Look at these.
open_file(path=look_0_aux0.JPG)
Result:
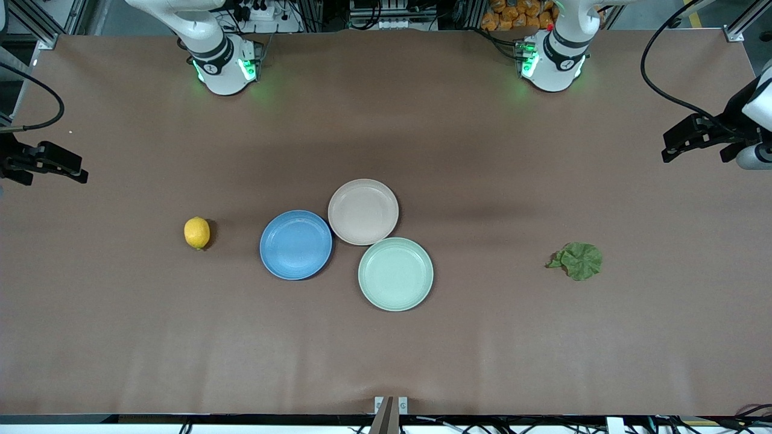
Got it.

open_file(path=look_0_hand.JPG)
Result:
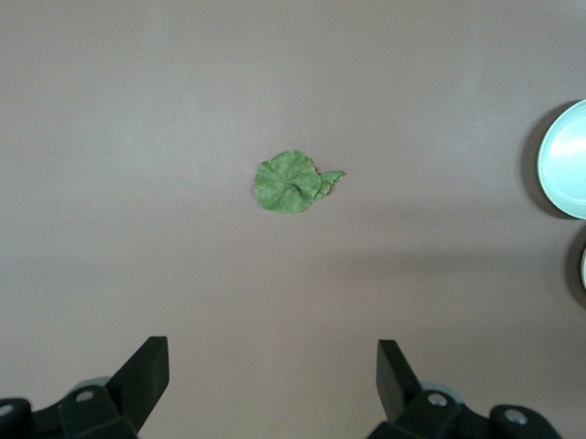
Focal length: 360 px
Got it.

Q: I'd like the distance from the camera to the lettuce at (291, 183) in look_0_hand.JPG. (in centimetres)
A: 60.2
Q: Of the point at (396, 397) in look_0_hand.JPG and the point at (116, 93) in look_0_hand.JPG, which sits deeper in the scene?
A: point at (116, 93) in look_0_hand.JPG
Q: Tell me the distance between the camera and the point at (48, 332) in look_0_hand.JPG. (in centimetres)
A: 66.3
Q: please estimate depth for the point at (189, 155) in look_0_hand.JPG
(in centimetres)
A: 61.0
